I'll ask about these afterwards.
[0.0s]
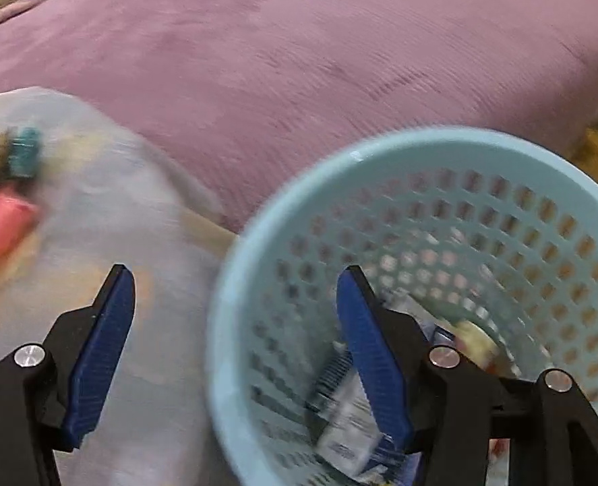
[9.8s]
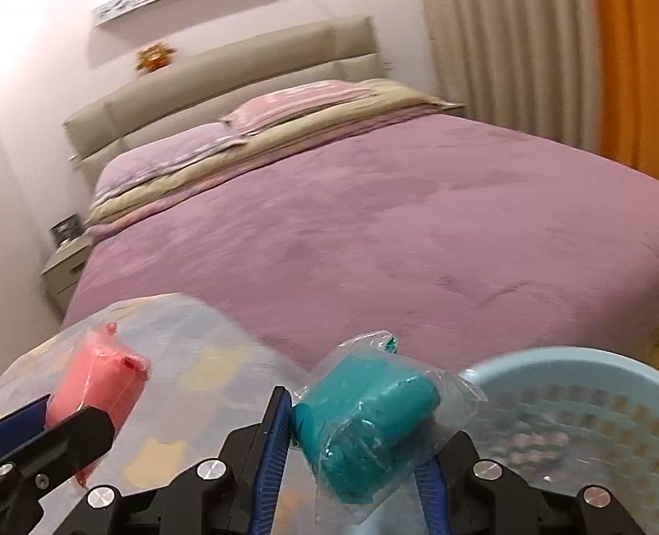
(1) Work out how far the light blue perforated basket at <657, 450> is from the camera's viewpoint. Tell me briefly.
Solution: Its depth is about 0.180 meters.
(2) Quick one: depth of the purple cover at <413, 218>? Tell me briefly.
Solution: I'd estimate 0.814 meters.
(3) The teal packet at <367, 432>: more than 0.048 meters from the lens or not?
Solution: yes
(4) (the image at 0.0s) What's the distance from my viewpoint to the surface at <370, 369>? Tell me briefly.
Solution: Estimated at 0.095 meters.
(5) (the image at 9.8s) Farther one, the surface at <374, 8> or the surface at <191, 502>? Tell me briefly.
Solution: The surface at <374, 8> is more distant.
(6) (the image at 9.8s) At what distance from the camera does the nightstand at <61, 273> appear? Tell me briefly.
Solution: Roughly 1.716 meters from the viewpoint.
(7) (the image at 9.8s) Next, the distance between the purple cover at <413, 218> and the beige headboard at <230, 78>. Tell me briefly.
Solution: 1.585 meters or so.
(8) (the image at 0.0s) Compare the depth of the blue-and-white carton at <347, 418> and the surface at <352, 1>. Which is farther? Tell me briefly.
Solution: The farther one is the surface at <352, 1>.
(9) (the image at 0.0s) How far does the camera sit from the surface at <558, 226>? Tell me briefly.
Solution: 0.255 meters from the camera.
